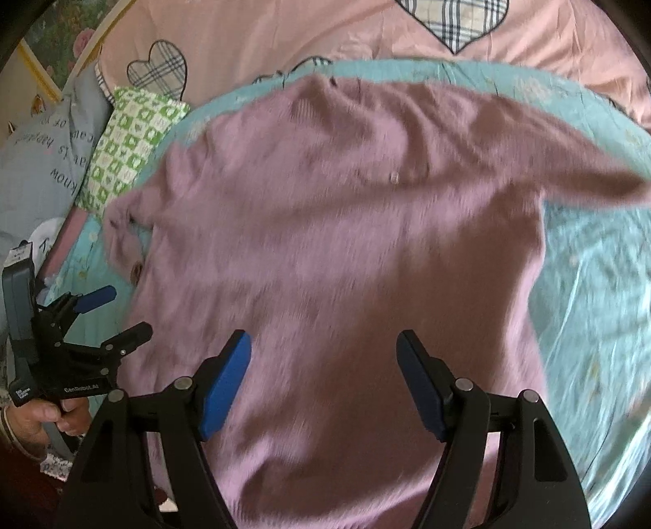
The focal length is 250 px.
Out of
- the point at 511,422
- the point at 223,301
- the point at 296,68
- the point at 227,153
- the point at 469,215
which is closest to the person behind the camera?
the point at 511,422

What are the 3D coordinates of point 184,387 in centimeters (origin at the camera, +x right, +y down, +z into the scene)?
(-4.4, 3.9, 6.3)

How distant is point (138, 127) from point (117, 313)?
0.405 metres

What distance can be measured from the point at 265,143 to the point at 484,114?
0.252 metres

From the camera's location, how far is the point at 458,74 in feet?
0.750

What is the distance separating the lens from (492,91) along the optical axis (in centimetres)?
20.5

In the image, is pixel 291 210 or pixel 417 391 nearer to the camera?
pixel 417 391

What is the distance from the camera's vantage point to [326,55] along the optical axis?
371 mm

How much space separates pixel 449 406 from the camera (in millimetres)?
60

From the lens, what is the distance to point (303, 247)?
21.1 centimetres

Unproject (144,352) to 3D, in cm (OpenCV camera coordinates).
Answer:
(-20.2, 9.8, 21.5)

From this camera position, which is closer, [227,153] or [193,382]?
[193,382]

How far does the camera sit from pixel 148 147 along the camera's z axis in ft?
1.332

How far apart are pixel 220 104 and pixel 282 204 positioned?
0.356 m

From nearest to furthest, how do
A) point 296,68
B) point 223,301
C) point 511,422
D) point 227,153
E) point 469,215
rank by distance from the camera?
1. point 511,422
2. point 469,215
3. point 223,301
4. point 227,153
5. point 296,68

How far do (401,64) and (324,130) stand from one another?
19.8cm

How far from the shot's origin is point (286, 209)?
0.224 metres

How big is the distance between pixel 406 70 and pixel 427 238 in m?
0.280

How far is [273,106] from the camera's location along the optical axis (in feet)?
0.970

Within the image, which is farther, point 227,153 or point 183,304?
point 227,153

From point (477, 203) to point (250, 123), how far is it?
288 mm

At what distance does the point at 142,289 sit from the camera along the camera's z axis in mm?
248

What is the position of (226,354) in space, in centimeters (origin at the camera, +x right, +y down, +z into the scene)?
(-3.6, 3.3, 8.3)
